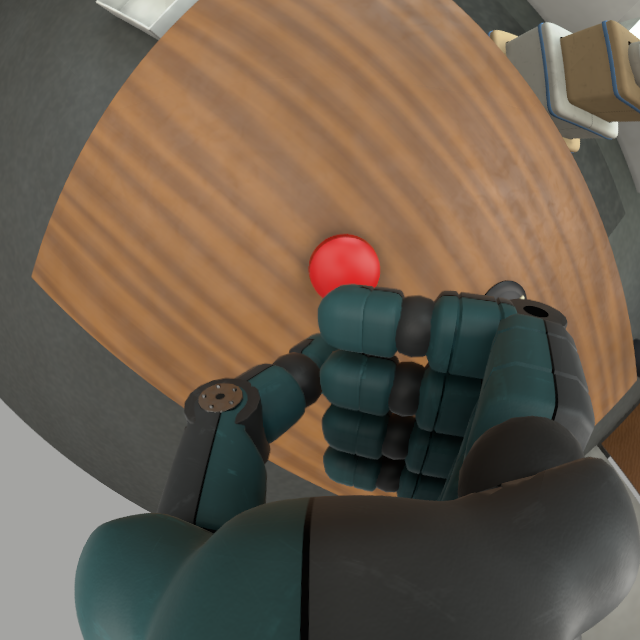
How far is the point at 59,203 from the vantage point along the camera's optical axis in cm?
34.7

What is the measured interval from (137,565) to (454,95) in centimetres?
49.1

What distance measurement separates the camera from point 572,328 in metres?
0.472

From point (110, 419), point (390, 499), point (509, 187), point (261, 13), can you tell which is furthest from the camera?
point (110, 419)

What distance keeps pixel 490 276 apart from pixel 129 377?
173.3 cm

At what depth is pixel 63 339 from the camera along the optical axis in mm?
1364

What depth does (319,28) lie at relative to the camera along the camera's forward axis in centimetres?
27.3

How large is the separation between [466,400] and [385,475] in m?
0.064

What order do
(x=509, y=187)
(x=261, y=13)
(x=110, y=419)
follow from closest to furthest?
(x=261, y=13)
(x=509, y=187)
(x=110, y=419)

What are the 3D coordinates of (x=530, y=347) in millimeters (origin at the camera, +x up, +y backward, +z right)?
(-7, -65, 53)

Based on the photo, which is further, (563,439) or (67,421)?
(67,421)

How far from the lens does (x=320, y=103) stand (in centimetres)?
32.2

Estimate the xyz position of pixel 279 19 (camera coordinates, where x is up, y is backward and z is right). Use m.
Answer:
(0.392, -0.264, -0.053)

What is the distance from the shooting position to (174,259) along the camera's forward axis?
15.80 inches

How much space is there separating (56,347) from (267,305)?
1.802 meters

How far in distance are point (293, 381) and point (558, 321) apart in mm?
107

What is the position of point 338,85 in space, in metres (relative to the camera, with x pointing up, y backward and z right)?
(0.296, -0.311, 0.023)

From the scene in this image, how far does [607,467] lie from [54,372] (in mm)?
2298

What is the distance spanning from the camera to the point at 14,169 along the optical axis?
0.929 meters

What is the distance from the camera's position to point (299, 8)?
0.257m

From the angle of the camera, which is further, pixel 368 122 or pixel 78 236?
pixel 78 236

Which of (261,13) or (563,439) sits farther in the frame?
(261,13)

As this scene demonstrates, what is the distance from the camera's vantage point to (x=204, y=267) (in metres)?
0.409
